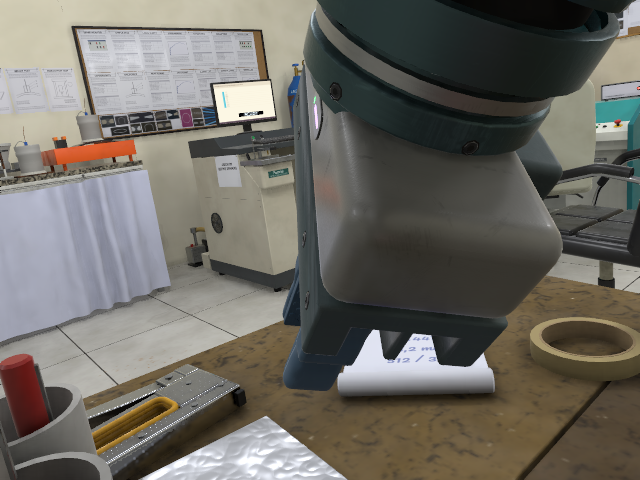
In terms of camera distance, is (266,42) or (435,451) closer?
(435,451)

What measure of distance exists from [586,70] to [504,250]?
0.04 metres

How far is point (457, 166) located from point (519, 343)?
0.45 m

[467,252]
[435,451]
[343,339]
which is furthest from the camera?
[435,451]

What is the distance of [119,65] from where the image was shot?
3.75 m

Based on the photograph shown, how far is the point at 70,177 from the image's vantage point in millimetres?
3004

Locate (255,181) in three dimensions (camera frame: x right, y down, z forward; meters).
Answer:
(-0.388, -0.352, 2.972)

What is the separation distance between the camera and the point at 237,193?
316.1 cm

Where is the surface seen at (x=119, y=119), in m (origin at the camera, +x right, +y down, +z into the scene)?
(-1.535, -0.922, 3.786)

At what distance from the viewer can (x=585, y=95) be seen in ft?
8.81

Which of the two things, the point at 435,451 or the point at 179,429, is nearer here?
the point at 435,451

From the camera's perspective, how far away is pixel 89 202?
10.035 feet

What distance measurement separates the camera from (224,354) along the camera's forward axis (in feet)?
1.88

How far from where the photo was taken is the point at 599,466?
32.9 centimetres

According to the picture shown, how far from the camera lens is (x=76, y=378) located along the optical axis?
229.6cm

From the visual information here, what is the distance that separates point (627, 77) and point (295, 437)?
4.96 m

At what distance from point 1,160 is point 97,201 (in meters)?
0.55

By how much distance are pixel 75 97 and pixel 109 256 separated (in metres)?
1.29

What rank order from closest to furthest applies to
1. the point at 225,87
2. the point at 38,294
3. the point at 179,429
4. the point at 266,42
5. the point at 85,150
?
the point at 179,429 → the point at 38,294 → the point at 85,150 → the point at 225,87 → the point at 266,42

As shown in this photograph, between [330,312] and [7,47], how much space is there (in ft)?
13.21

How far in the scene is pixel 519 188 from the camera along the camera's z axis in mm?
107

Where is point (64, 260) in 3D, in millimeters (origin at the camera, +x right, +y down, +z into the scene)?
(-1537, 123, 2975)

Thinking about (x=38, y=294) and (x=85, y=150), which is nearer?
(x=38, y=294)
